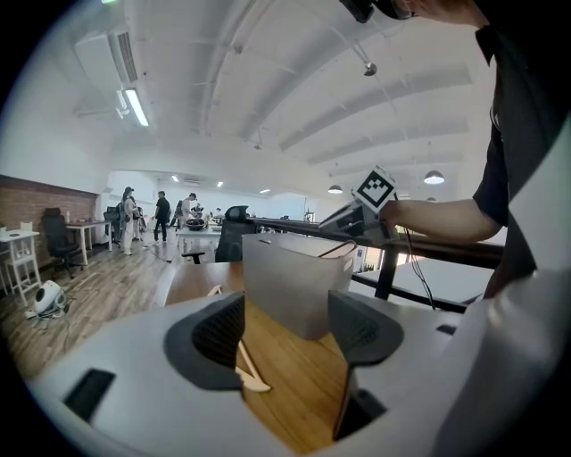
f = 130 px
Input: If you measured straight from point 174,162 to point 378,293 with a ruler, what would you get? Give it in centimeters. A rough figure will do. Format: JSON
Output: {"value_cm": 467}
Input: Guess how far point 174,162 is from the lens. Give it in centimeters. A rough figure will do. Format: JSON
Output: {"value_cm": 284}
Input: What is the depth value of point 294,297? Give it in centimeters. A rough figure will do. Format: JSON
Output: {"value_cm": 30}
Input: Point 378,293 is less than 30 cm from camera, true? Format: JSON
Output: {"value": false}
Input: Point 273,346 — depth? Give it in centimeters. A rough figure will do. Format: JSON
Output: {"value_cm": 26}
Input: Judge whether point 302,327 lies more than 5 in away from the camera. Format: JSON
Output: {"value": true}
